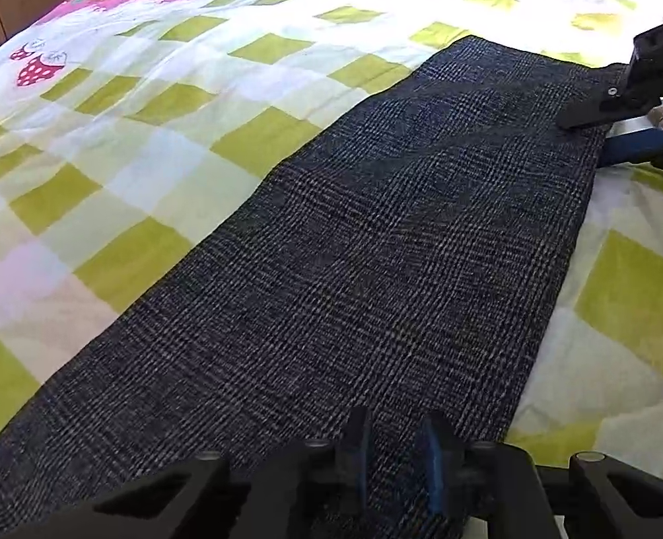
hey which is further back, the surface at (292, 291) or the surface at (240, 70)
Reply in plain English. The surface at (240, 70), by depth.
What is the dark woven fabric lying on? A checkered green and white cloth
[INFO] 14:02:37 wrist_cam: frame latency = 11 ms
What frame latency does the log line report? 11 ms
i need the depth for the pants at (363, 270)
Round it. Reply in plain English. It's 21 cm away.
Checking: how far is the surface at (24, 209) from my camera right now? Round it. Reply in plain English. It's 29 cm away.
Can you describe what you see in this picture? A long piece of dark grey patterned fabric, possibly a pair of folded pants, lies across a green and white checkered cover, with black gripper jaws at the bottom and another gripper-like tool at the right.
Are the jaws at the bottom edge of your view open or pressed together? They are open, with a gap between the two tips.
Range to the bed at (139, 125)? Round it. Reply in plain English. About 33 cm.
